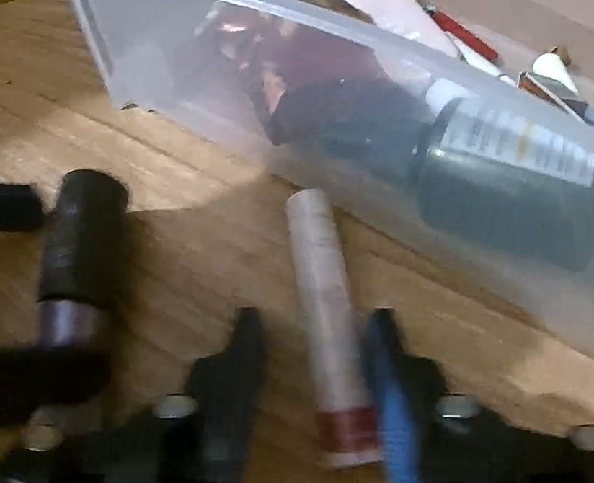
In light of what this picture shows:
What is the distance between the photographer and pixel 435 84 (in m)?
0.08

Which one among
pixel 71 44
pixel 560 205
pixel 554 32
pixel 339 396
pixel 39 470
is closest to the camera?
pixel 39 470

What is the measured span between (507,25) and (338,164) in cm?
15.4

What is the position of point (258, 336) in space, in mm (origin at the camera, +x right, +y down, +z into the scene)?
(-9, 23, 105)

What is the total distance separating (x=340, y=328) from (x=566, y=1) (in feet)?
0.63

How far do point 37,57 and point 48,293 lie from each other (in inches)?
6.92

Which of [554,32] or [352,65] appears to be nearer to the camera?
[352,65]

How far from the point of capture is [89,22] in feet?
0.45

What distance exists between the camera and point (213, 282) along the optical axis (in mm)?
140

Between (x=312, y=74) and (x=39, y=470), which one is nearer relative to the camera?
(x=39, y=470)

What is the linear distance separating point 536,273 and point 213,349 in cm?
9.6

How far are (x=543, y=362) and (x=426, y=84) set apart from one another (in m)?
0.10

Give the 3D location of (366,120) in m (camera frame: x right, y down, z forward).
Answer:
(0.017, -0.030, 0.105)

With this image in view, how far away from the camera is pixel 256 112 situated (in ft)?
0.44

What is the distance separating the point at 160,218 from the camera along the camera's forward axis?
0.15 m

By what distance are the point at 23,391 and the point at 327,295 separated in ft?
0.28

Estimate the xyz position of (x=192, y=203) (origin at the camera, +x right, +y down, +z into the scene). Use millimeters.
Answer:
(-37, -13, 156)

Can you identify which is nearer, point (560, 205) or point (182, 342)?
point (560, 205)

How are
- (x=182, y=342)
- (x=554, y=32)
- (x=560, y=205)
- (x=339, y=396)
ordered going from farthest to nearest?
1. (x=554, y=32)
2. (x=182, y=342)
3. (x=339, y=396)
4. (x=560, y=205)

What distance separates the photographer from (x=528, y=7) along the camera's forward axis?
184 mm

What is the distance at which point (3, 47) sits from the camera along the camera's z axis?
0.22m

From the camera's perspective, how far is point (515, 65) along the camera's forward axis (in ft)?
0.62

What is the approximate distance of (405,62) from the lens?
8.3 cm
